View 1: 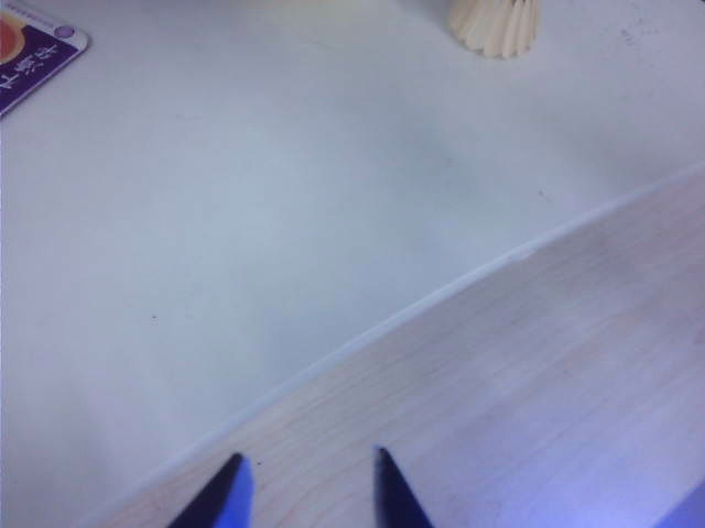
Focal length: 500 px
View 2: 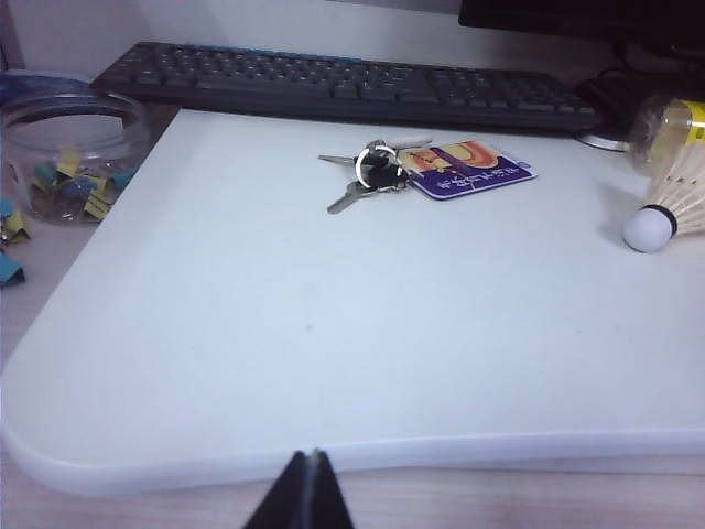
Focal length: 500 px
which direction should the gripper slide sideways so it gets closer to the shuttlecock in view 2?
Right.
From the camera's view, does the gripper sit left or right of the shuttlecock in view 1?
Left.
